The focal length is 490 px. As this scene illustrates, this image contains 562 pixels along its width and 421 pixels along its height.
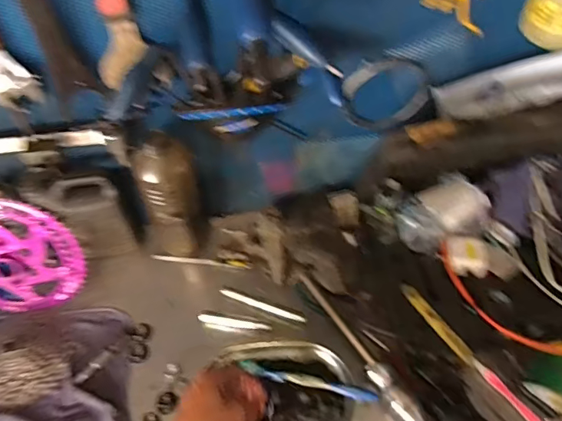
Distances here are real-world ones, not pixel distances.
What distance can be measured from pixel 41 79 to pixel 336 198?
1.552 ft

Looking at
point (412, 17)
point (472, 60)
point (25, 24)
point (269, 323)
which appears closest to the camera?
point (25, 24)

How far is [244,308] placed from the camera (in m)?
0.744

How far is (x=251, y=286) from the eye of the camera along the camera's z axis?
75.8 centimetres

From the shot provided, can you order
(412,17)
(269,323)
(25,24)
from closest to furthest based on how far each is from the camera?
(25,24) < (412,17) < (269,323)

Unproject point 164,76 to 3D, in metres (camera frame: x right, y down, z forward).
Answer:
(-0.138, -0.159, 0.561)

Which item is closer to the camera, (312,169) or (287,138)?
(287,138)

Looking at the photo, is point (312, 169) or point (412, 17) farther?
point (312, 169)

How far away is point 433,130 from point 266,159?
0.866 ft

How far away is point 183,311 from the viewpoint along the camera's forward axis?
2.460ft

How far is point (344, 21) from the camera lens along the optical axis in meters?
0.563

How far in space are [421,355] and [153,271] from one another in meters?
0.427

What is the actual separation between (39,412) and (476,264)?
63.5cm

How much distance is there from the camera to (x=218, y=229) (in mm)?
843

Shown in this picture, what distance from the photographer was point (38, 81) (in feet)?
1.765

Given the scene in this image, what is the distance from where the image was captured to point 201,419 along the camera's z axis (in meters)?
0.495

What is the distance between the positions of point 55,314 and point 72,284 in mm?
65

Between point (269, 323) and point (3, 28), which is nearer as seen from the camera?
point (3, 28)

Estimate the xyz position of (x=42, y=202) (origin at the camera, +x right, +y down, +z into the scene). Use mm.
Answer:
(-325, -11, 642)

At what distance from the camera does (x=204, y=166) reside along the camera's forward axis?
2.400 ft

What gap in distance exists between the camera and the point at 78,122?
0.588 m

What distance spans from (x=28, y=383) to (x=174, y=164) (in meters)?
0.380

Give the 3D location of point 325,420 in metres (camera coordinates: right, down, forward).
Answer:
(0.056, 0.274, 0.651)
